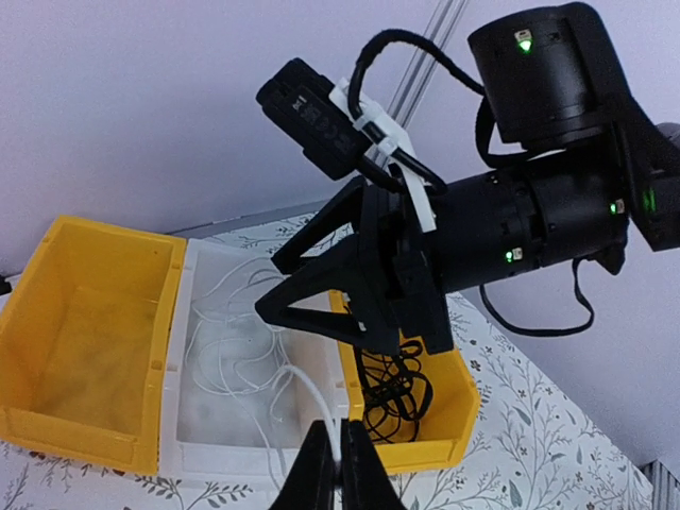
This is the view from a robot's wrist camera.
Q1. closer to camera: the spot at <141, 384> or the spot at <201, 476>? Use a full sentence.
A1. Between the spot at <201, 476> and the spot at <141, 384>, the nearer to the camera turns out to be the spot at <201, 476>.

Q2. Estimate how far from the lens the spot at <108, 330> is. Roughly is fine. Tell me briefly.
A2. The depth of the spot at <108, 330> is 0.27 m.

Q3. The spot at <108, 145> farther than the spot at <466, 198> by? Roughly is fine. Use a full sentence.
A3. How much farther the spot at <108, 145> is than the spot at <466, 198> from the camera: 0.12 m.

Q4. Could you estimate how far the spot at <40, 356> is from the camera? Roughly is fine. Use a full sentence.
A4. The camera is separated from the spot at <40, 356> by 0.21 m.

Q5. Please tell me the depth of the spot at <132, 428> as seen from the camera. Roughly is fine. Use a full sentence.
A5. Along the camera's viewing axis, the spot at <132, 428> is 0.22 m out.

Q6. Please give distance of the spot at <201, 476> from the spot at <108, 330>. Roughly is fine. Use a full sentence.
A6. The distance from the spot at <201, 476> to the spot at <108, 330> is 0.15 m.

